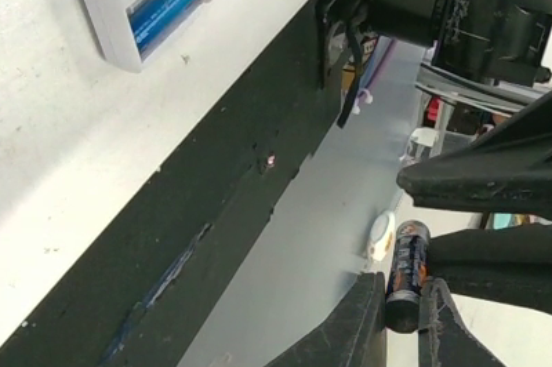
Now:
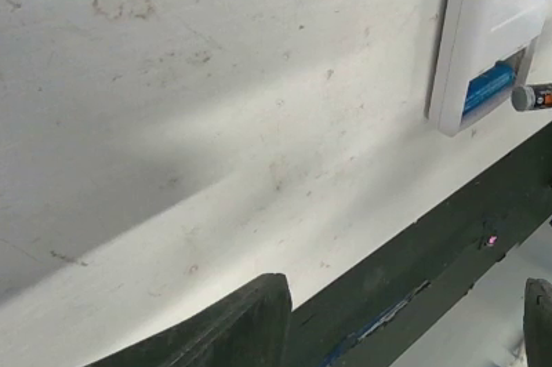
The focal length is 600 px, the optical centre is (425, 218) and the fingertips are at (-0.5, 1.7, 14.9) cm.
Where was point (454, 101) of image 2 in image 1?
[120, 34]
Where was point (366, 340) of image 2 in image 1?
[157, 304]
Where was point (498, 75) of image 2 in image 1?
out of view
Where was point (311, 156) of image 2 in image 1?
out of view
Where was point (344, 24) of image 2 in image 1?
out of view
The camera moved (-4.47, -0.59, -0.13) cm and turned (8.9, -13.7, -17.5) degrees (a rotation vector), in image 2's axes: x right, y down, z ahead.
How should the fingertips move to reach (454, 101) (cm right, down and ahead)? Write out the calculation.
Match in image 1: (120, 34)
Lens distortion: small
With the camera's turn undone = (120, 34) rotated by (-8.9, 13.7, 17.5) degrees = (337, 88)
Shift in x = 337 - 454 = -117 px
Pixels from centre = 337 - 425 = -88 px
Depth = (focal length * move right - pixels from centre * move ahead) / shift = (600 * (-4.47) - (-88) * (-0.13)) / (-117) = (-2682 - 11.44) / (-117) = -2693.44 / (-117) = 23.0 cm
Right of the camera = (x - centre x) * depth / focal length = (454 - 425) * 23.0 / 600 = 1.1 cm
Down from the camera = (y - centre y) * depth / focal length = (101 - 218) * 23.0 / 600 = -4.5 cm
Offset = (right, down, depth) - fingertips = (1.1, -4.5, 23.0) - (-0.5, 1.7, 14.9) = (1.6, -6.2, 8.1) cm
Between the fingers? no
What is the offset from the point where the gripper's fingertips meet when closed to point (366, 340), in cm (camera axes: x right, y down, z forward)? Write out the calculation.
Match in image 1: (157, 304)
Lens distortion: small
With the camera's turn undone = (157, 304) rotated by (-8.9, 13.7, 17.5) degrees = (283, 330)
Shift in x = 283 - 366 = -83 px
Pixels from centre = 283 - 425 = -142 px
Depth = (focal length * move right - pixels from centre * move ahead) / shift = (600 * (-4.47) - (-142) * (-0.13)) / (-83) = (-2682 - 18.46) / (-83) = -2700.46 / (-83) = 32.5 cm
Right of the camera = (x - centre x) * depth / focal length = (366 - 425) * 32.5 / 600 = -3.2 cm
Down from the camera = (y - centre y) * depth / focal length = (340 - 218) * 32.5 / 600 = 6.6 cm
Offset = (right, down, depth) - fingertips = (-3.2, 6.6, 32.5) - (-0.5, 1.7, 14.9) = (-2.7, 4.9, 17.6) cm
Between the fingers? no
